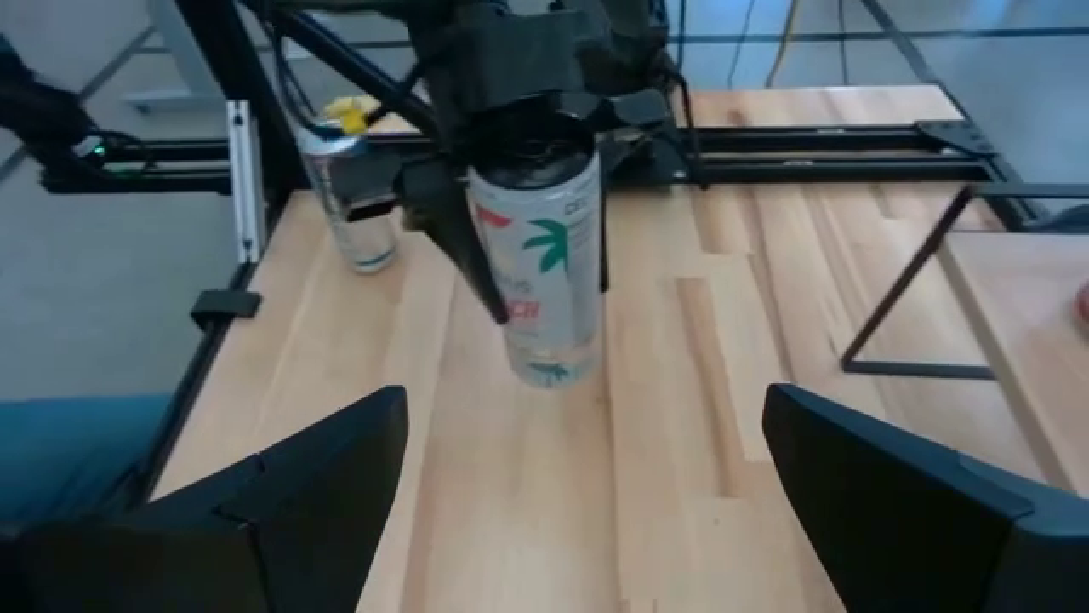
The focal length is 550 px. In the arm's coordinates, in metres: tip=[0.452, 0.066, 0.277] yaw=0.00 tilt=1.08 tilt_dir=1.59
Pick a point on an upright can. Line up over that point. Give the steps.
Upright can: at (541, 263)
Where the gripper would land: below the image
Offset right in the image ≈ -0.013 m
Offset up in the image ≈ 0.127 m
Image right, in the arm's axes = (cos(yaw), sin(yaw)) = (cos(0.00), sin(0.00)) = (1.000, 0.000)
Image up, in the arm's axes = (-sin(yaw), cos(yaw)) = (0.000, 1.000)
Move = offset right × image right + offset up × image up = -0.013 × (1.000, 0.000) + 0.127 × (0.000, 1.000) = (-0.013, 0.127) m
Target = tip + move = (0.452, 0.066) + (-0.013, 0.127) = (0.439, 0.193) m
Length of the move = √((-0.013)² + 0.127²) = 0.128 m
Lined up to begin with (within 0.02 m)? 0.128 ≥ 0.02, so no
